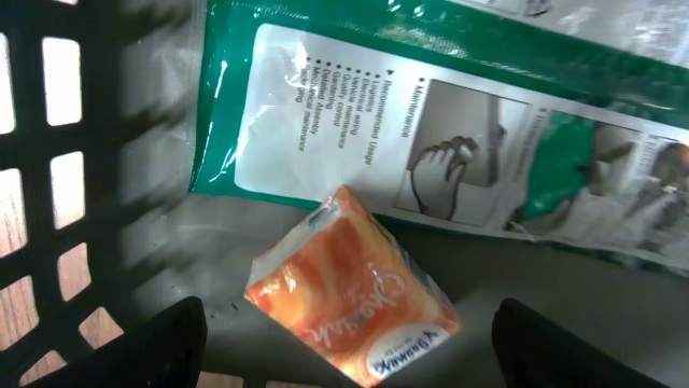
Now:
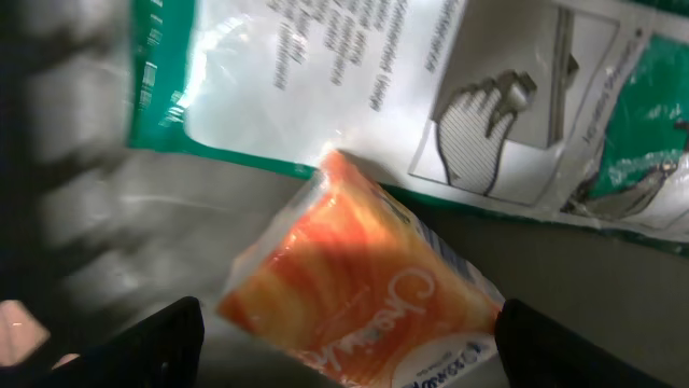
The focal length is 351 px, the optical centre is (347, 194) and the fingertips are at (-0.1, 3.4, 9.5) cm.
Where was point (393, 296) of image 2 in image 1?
[376, 292]
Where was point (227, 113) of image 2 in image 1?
[263, 168]
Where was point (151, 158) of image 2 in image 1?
[201, 200]
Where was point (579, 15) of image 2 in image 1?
[503, 99]
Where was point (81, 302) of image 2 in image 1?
[145, 309]
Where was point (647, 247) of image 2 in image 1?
[573, 253]
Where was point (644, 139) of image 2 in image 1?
[556, 178]
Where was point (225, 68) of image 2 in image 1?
[263, 138]
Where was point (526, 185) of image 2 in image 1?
[477, 212]
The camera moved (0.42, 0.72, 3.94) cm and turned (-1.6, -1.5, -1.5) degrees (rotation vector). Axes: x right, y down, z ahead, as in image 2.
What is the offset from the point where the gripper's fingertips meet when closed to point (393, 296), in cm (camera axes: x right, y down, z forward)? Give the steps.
Match in image 1: (376, 292)
Lens distortion: small, but the parallax is too slight for a reliable depth
Depth by eye ≈ 8.5 cm
Right of the camera = (x - centre x) * depth / focal length = (393 - 347) * 8.5 / 351 = 1.1 cm
Down from the camera = (y - centre y) * depth / focal length = (296 - 194) * 8.5 / 351 = 2.5 cm
From the fingertips = (right, down, depth) - fingertips = (1.1, 2.5, 8.5) - (-0.1, 3.4, 9.5) = (1.2, -0.9, -1.0) cm
Is that point where the fingertips would close? maybe
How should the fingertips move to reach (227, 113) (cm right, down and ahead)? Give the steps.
Match in image 1: (263, 168)
Lens distortion: small
With the camera's turn undone = (263, 168) rotated by (1.6, 1.5, 1.5) degrees = (273, 156)
Disparity in x = 273 - 227 = 46 px
Pixels from centre = 273 - 347 = -74 px
Depth = (focal length * move right - pixels from centre * move ahead) / disparity = (351 * 0.42 - (-74) * 3.94) / 46 = (147.42 - (-291.56)) / 46 = 438.98 / 46 = 9.5 cm
Right of the camera = (x - centre x) * depth / focal length = (227 - 347) * 9.5 / 351 = -3.2 cm
Down from the camera = (y - centre y) * depth / focal length = (113 - 194) * 9.5 / 351 = -2.2 cm
From the fingertips = (right, down, depth) - fingertips = (-3.2, -2.2, 9.5) - (-0.1, 3.4, 9.5) = (-3.1, -5.6, 0.0) cm
Is that point where the fingertips would close? no
